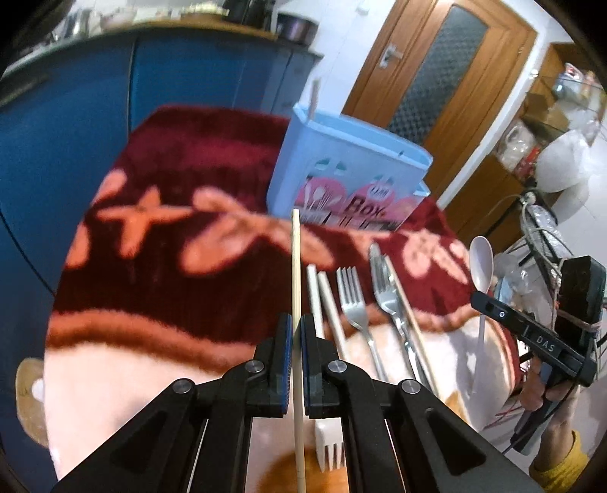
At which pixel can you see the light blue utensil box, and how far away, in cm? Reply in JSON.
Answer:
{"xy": [342, 171], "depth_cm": 20.4}

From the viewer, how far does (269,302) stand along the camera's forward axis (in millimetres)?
178

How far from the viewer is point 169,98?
45.5cm

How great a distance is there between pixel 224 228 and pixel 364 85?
4.778ft

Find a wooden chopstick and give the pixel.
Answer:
(296,265)

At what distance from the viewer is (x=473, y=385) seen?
182mm

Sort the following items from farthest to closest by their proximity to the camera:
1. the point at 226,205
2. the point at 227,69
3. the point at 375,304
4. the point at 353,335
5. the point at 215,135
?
the point at 227,69 → the point at 215,135 → the point at 226,205 → the point at 375,304 → the point at 353,335

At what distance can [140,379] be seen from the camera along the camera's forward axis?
11.0cm

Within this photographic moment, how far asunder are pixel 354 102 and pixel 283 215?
139.6 centimetres

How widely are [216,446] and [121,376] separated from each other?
0.115 m

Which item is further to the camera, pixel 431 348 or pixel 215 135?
pixel 215 135

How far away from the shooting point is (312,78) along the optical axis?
1.177 metres

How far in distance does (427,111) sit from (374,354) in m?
1.526

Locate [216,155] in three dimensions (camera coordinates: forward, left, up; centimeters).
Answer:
(27.7, 10.8, 13.9)

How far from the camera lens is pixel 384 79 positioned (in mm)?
1036

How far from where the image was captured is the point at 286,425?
0.125 meters

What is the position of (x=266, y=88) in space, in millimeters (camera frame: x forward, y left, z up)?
(879, 147, 801)

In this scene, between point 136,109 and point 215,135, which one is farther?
point 136,109

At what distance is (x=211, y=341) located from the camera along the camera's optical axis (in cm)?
14.5
